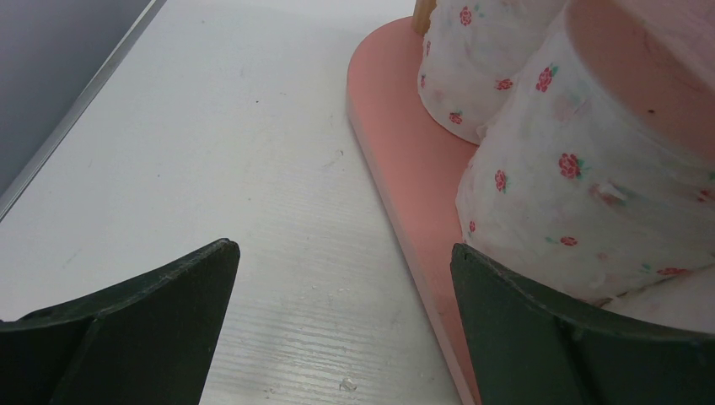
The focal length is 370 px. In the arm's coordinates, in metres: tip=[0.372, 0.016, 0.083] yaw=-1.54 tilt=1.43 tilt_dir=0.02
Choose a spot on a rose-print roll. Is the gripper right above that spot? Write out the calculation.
Rose-print roll: at (587, 196)
Where the gripper would land: (336, 302)
Error right in the picture ≈ 0.082 m
Error up in the picture ≈ 0.005 m
Picture right, in the arm's axes = (cos(yaw), sin(yaw)) = (cos(-1.54), sin(-1.54)) = (0.031, -1.000)
Picture up, in the arm's axes = (-sin(yaw), cos(yaw)) = (1.000, 0.031)
Move = error right * picture right + error up * picture up = 0.082 * (0.031, -1.000) + 0.005 * (1.000, 0.031) = (0.008, -0.082) m
Goal = tip + move = (0.372, 0.016) + (0.008, -0.082) = (0.380, -0.066) m
Length of the move = sqrt(0.008^2 + (-0.082)^2) = 0.082 m
Lined up (within 0.02 m)? 0.082 >= 0.02, so no
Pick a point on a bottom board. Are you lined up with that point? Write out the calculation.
Bottom board: at (418, 156)
Where the gripper would land: (336, 302)
Error right in the picture ≈ 0.050 m
Error up in the picture ≈ 0.091 m
Picture right, in the arm's axes = (cos(yaw), sin(yaw)) = (cos(-1.54), sin(-1.54)) = (0.031, -1.000)
Picture up, in the arm's axes = (-sin(yaw), cos(yaw)) = (1.000, 0.031)
Move = error right * picture right + error up * picture up = 0.050 * (0.031, -1.000) + 0.091 * (1.000, 0.031) = (0.093, -0.047) m
Goal = tip + move = (0.372, 0.016) + (0.093, -0.047) = (0.465, -0.031) m
Length of the move = sqrt(0.093^2 + (-0.047)^2) = 0.104 m
Lined up (within 0.02 m)? 0.104 >= 0.02, so no
